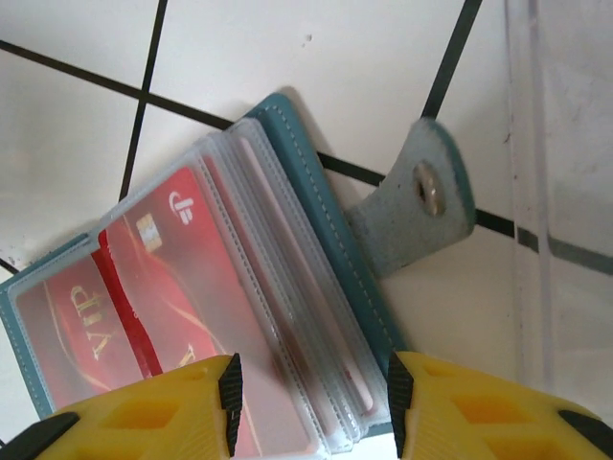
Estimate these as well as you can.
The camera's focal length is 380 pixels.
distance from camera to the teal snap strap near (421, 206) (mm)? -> 102
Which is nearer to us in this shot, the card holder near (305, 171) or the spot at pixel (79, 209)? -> card holder near (305, 171)
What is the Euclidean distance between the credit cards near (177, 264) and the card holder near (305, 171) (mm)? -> 48
